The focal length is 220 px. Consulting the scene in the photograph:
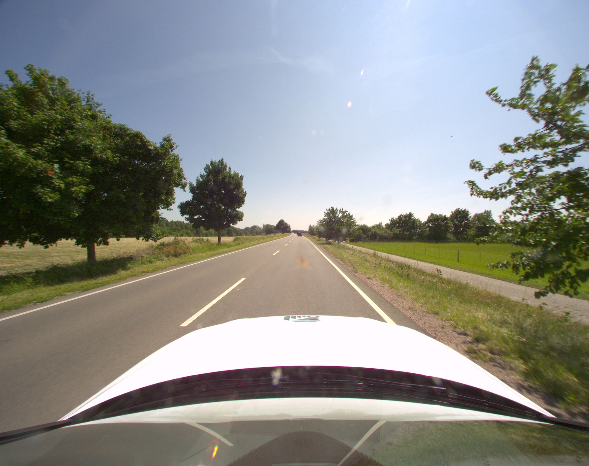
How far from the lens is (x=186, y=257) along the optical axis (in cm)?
1386

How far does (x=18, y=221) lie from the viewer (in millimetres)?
6892

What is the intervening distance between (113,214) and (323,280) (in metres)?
8.08

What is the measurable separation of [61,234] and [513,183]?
505 inches

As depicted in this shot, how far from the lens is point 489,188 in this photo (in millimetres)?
3735

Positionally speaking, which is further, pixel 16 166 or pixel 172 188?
pixel 172 188

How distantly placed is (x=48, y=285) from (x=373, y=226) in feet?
196

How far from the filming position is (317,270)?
8.87 metres

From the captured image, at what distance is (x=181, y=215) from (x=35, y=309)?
20.9 meters

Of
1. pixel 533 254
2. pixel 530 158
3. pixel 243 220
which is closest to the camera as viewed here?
pixel 530 158

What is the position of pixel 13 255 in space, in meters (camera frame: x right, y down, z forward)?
(-22.00, 1.82, 17.00)

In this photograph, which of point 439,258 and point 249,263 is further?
point 439,258

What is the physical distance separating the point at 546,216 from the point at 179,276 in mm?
9935

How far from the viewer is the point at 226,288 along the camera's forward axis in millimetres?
6096

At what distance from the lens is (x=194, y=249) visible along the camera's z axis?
652 inches

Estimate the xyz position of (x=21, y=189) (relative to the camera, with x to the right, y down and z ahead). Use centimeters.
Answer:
(-817, -122, 649)

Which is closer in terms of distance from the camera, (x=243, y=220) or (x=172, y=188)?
(x=172, y=188)

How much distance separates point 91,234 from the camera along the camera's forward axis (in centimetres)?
823

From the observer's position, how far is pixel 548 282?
3826 mm

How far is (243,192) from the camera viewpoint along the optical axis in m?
24.4

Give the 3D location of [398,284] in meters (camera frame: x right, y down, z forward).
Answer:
(3.01, 1.56, 6.64)

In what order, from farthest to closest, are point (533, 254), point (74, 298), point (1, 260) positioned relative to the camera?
point (1, 260) → point (74, 298) → point (533, 254)

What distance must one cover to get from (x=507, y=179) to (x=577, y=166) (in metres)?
0.71
